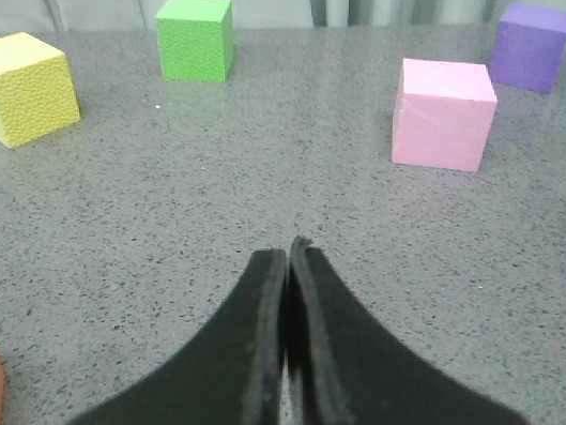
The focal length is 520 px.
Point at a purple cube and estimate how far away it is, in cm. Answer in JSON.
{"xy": [532, 38], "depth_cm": 47.6}
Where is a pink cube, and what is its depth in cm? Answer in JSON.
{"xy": [446, 104], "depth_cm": 36.2}
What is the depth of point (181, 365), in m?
0.070
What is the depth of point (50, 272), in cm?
30.0
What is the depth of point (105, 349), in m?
0.259
